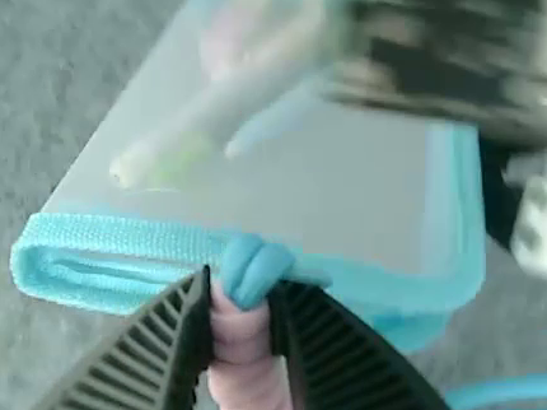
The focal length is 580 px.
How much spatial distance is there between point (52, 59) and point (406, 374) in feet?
0.837

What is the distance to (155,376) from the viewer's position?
0.309ft

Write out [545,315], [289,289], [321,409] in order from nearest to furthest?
[321,409] → [289,289] → [545,315]

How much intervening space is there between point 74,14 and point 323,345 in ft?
0.814

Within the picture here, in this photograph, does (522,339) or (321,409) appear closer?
(321,409)

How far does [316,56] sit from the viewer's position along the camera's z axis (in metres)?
0.257

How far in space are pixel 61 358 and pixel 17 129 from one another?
0.114m

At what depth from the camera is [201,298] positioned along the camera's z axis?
11.7 centimetres

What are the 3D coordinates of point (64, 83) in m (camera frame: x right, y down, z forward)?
(-0.103, -0.060, 0.286)

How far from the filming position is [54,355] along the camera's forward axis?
267mm

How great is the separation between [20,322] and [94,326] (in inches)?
1.46

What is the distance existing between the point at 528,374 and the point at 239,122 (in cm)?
16.1

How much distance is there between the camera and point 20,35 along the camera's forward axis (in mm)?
294

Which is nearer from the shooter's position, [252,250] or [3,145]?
[252,250]

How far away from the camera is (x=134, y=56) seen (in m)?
0.286

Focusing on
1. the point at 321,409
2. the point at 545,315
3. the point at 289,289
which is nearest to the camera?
the point at 321,409

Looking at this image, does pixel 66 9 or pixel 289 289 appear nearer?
pixel 289 289

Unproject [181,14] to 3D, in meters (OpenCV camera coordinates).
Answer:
(-0.044, -0.091, 0.279)

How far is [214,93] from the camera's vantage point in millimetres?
253

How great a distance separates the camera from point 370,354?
10.0 centimetres

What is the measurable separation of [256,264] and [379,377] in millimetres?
36

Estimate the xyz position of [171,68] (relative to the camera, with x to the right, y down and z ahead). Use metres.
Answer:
(-0.047, -0.063, 0.268)

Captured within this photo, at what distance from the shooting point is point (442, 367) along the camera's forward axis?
24.6cm
